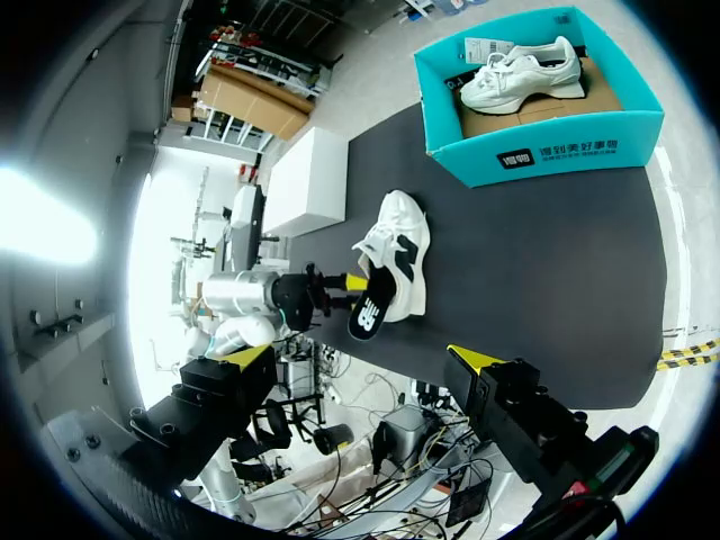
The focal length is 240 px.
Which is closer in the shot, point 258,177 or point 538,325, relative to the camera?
point 538,325

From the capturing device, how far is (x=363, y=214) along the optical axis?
0.667 metres

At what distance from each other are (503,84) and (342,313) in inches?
28.10

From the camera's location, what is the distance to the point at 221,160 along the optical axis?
13.026 feet

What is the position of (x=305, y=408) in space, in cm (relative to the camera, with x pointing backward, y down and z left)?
(-213.6, 151.2, 59.4)

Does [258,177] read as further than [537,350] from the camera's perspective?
Yes

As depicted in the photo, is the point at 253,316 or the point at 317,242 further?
the point at 317,242

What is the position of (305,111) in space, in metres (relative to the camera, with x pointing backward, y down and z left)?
(-2.931, -2.275, 0.835)

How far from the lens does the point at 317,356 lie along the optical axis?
6.845ft

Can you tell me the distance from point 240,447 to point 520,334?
2.531 metres

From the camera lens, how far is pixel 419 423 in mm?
1008

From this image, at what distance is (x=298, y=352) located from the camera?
7.179 ft

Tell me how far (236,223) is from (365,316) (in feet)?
5.839

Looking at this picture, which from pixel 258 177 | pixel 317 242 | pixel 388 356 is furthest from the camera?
pixel 258 177

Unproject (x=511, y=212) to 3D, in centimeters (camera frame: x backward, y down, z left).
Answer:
(-36.2, -9.7, -27.0)

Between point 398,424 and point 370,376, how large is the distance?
2.093 feet

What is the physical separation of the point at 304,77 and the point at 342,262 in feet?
11.316

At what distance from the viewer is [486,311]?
15.25 inches

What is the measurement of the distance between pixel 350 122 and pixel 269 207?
5.692 feet

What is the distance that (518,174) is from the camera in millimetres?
330

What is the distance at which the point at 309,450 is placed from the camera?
7.371 ft

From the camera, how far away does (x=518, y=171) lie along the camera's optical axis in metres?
0.320

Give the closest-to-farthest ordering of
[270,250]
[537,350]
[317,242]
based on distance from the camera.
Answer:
[537,350] → [317,242] → [270,250]
